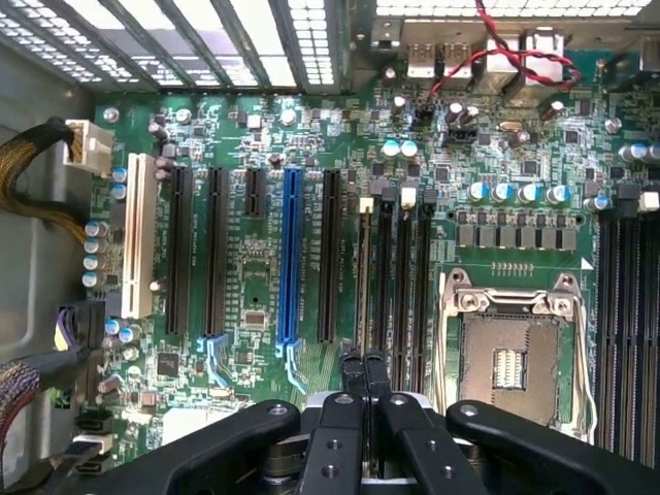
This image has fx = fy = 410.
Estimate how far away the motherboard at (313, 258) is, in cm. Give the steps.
Real size: about 27.1 cm
Opposite edges: (87, 269), (599, 246)
Size in pixels = sqrt((599 - 87)^2 + (269 - 246)^2) = 513 px
Distance = focal length * real size / size in pixels = 410 * 27.1 / 513 = 21.7 cm
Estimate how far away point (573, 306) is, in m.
0.209
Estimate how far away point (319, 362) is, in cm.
21.7
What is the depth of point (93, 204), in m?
0.226
